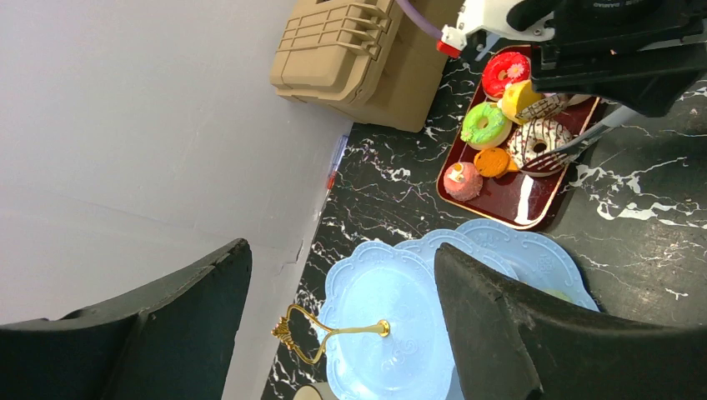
**If this image were displayed mirrored, would the pink donut at pixel (463,181) show up on the right or left half?**
left

**If the pink donut at pixel (463,181) were dragged vertically to the bottom of the photo, would the bottom-right quarter contain it?**
yes

